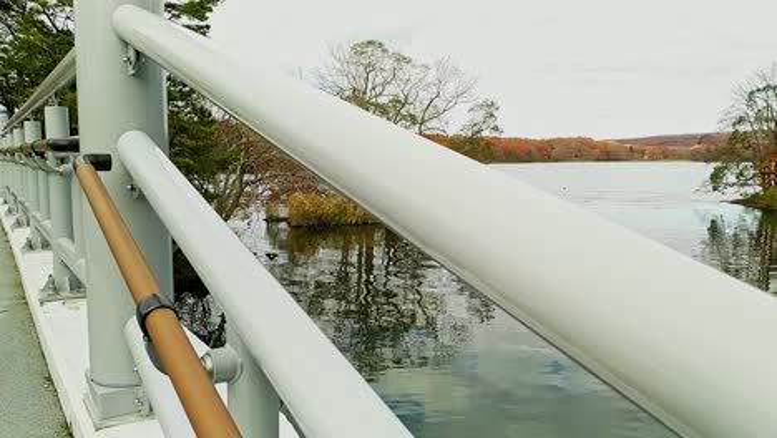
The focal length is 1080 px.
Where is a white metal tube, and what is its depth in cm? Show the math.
Pixel: (58, 196)
Endpoints: (55, 107), (63, 287)
Span in the image = √((63 - 55)² + (287 - 107)²) = 180 px
Real span ≈ 80.0 cm
Distance = focal length · real span / span in the image = 1080 · 80.0 / 180 = 480.0 cm
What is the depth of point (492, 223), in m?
3.380
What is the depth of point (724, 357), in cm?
332.5
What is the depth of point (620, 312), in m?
3.345
